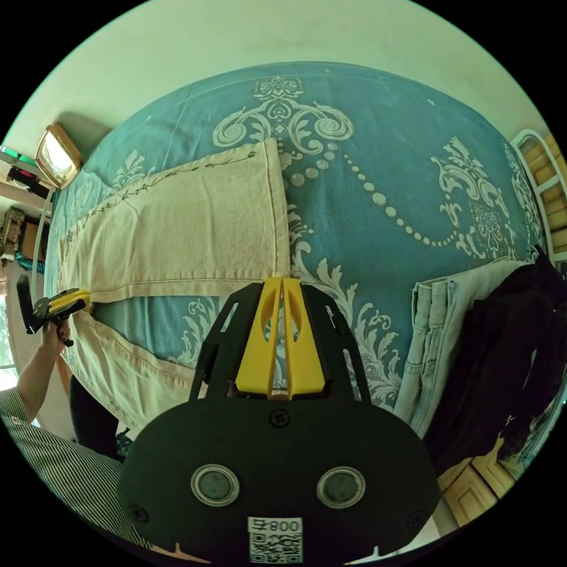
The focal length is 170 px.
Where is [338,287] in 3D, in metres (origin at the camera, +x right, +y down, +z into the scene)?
(0.062, 0.005, 0.191)

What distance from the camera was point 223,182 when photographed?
0.215 m

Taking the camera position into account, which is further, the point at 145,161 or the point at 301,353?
the point at 145,161

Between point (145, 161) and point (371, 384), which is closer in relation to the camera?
point (371, 384)

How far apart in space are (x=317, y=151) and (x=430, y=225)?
185 mm

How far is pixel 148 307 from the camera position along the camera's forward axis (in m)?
0.224

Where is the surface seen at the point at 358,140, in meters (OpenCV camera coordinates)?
(0.112, -0.213, 0.196)

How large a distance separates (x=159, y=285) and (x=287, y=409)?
0.838 feet

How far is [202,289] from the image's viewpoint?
0.689 ft

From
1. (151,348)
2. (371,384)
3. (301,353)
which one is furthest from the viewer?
(151,348)

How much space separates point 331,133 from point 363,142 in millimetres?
50

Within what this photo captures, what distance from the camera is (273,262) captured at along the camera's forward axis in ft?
0.656

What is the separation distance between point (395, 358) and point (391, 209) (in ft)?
0.610

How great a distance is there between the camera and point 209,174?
22.0 centimetres

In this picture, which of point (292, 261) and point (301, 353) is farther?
point (292, 261)

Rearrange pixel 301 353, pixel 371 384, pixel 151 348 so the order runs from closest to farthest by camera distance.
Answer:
1. pixel 301 353
2. pixel 371 384
3. pixel 151 348

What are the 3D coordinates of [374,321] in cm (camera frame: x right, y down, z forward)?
(10.5, 4.3, 18.4)

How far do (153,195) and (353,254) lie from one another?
1.111ft

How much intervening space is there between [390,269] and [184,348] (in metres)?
0.290

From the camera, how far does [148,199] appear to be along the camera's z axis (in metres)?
0.238

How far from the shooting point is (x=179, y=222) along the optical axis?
222 millimetres

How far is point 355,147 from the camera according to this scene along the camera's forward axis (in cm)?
19.6

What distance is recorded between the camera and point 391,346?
179 millimetres
